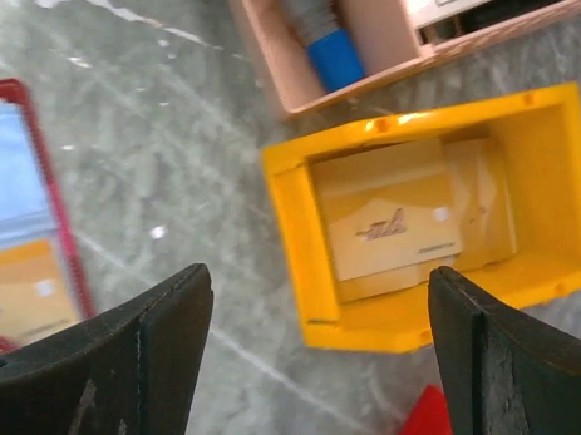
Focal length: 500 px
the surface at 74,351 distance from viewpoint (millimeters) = 88
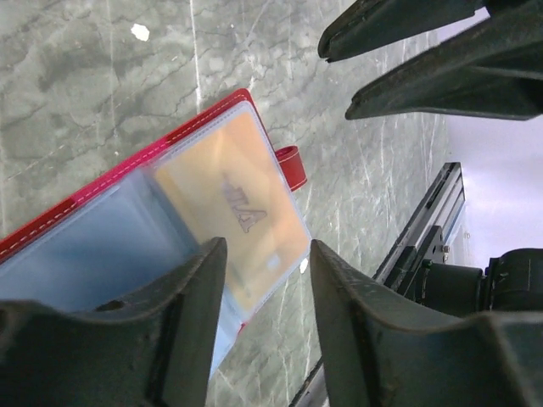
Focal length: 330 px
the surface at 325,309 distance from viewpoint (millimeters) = 110
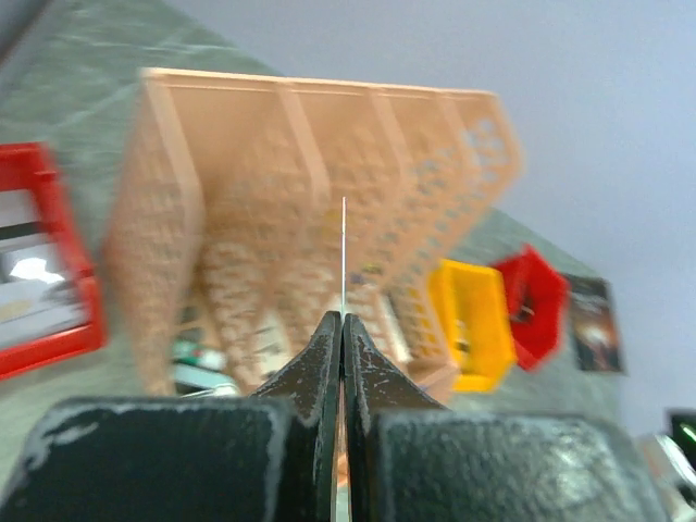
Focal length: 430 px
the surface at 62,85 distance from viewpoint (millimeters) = 458
